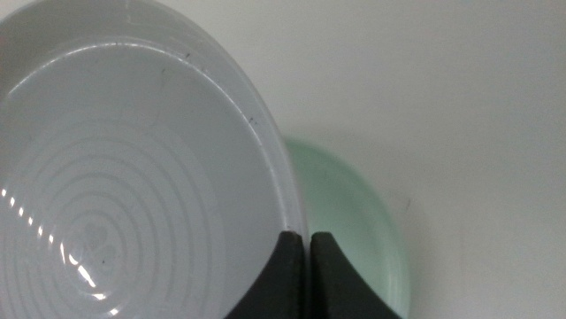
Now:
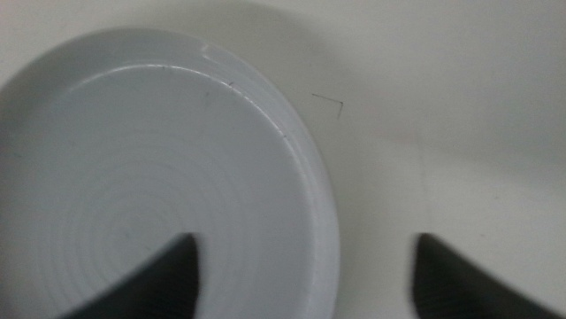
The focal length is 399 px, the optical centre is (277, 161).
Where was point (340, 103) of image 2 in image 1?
[404, 203]
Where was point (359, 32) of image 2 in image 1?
[423, 156]
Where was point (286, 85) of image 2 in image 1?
[367, 184]
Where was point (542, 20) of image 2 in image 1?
[552, 170]
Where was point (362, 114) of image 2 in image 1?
[418, 214]
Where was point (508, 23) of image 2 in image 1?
[528, 168]
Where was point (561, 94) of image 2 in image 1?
[558, 223]
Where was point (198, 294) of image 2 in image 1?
on the gripper
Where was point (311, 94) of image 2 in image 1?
[384, 193]
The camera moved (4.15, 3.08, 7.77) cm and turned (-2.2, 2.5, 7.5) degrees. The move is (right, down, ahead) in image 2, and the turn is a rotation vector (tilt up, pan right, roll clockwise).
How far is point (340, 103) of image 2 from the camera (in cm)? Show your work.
Match in image 1: (404, 203)
Lens distortion: small
With the camera's turn undone = (404, 203) rotated by (2.2, -2.5, -7.5) degrees = (388, 172)
Disparity in y = 172 - 103 = 69 px
Pixels from centre = 172 - 161 = 11 px
Depth = (focal length · move down - pixels from centre · move ahead) / disparity = (399 · 3.08 - 11 · 7.77) / 69 = (1228.92 - 85.47) / 69 = 1143.45 / 69 = 16.6 cm
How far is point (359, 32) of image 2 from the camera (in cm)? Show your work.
Match in image 1: (423, 156)
Lens distortion: small
With the camera's turn undone = (423, 156) rotated by (2.2, -2.5, -7.5) degrees = (401, 123)
Disparity in y = 123 - 32 = 91 px
Pixels from centre = 123 - 161 = -38 px
Depth = (focal length · move down - pixels from centre · move ahead) / disparity = (399 · 3.08 - (-38) · 7.77) / 91 = (1228.92 - (-295.26)) / 91 = 1524.18 / 91 = 16.7 cm
